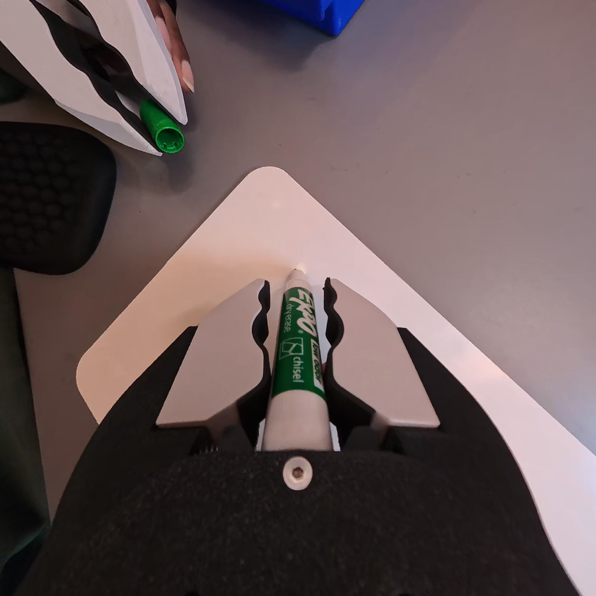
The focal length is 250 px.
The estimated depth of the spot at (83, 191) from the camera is 19.9 cm.
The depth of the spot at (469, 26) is 15.7 cm.
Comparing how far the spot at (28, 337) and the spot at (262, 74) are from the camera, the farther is the spot at (28, 337).
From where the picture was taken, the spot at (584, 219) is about 13.4 cm away.
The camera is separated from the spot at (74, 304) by 21.2 cm.
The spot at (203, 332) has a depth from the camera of 9.0 cm.
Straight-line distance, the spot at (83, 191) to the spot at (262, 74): 16.7 cm.
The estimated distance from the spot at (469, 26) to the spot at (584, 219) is 13.9 cm.
